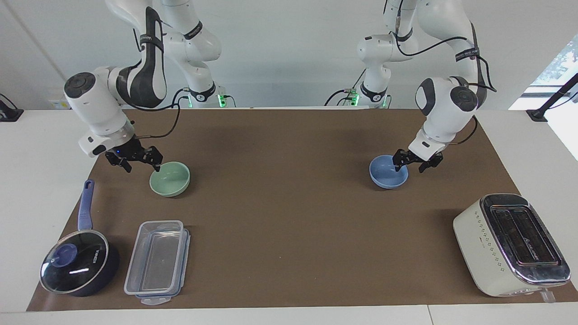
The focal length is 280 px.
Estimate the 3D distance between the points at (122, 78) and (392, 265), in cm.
91.3
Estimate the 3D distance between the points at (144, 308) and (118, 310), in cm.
7.1
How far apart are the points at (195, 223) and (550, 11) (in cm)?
217.1
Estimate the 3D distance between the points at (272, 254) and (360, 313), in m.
0.30
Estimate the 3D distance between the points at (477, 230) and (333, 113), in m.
0.70
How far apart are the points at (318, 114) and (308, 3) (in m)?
0.68
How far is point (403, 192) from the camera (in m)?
1.01
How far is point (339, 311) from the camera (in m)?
0.78
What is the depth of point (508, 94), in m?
2.06
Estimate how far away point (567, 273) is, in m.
0.68
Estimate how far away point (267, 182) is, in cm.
102.2
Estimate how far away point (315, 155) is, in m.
1.10
